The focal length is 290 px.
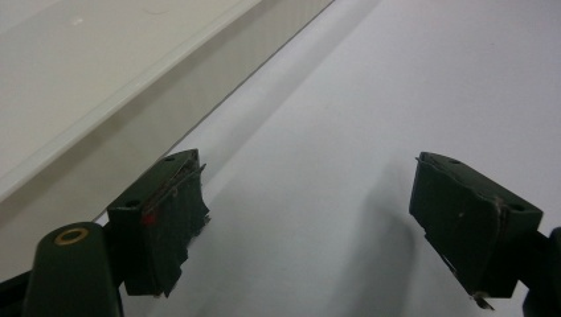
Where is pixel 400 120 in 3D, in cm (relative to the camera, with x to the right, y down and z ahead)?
(5.4, -1.7, 13.1)

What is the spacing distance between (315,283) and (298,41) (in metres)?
0.120

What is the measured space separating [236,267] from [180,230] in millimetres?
31

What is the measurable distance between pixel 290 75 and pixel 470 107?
8.7 cm

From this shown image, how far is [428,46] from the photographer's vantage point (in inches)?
6.12

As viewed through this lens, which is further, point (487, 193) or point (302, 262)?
point (302, 262)

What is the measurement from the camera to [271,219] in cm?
10.7

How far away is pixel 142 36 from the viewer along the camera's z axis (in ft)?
0.490

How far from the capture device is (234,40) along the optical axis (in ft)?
0.370

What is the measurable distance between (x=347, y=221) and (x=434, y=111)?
71mm

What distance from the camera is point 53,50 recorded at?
0.470ft

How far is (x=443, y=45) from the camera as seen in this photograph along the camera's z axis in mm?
156

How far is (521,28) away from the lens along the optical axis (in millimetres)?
165

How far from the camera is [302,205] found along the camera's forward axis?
11.0 centimetres

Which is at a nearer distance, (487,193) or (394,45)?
(487,193)

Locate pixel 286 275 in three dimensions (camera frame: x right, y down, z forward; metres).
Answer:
(0.002, 0.040, 0.098)

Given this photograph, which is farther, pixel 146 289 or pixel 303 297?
pixel 303 297

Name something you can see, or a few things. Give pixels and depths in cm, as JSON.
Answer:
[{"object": "tray wall", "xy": [132, 112], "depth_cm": 8.9}]
